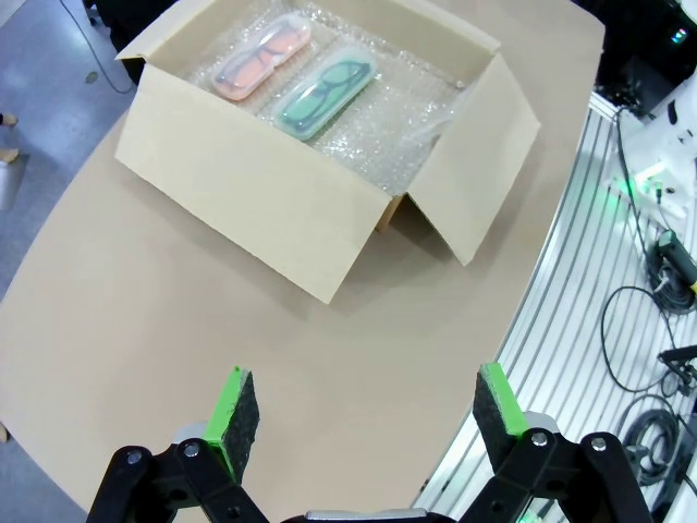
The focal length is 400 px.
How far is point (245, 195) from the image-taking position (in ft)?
1.30

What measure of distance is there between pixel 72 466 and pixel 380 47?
2.324 feet

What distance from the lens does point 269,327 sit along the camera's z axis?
42.5cm

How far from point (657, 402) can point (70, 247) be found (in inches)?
39.92

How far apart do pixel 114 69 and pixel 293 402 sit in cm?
198.6

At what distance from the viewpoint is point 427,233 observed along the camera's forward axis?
462mm

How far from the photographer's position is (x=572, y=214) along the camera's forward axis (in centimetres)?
65.0

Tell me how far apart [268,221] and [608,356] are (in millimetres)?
611

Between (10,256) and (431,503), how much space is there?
6.251ft

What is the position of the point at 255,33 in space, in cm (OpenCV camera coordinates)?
(-13.5, -34.0, 49.5)

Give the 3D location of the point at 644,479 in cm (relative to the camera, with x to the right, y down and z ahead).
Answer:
(56.3, 40.4, 51.8)

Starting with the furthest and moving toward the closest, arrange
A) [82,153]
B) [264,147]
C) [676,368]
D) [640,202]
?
1. [82,153]
2. [640,202]
3. [676,368]
4. [264,147]

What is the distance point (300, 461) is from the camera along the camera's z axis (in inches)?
15.47

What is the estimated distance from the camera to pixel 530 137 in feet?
1.51

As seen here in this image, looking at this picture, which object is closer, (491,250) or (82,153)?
(491,250)

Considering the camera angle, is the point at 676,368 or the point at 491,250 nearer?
the point at 491,250

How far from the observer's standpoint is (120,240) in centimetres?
43.6

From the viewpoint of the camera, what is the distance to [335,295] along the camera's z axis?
0.44 metres

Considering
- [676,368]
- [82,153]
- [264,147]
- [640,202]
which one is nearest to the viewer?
[264,147]

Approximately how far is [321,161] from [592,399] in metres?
0.59

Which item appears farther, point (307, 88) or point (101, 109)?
point (101, 109)

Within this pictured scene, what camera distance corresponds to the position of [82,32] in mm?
1615

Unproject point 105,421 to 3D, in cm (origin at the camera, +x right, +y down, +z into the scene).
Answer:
(-29.0, 18.3, 38.4)
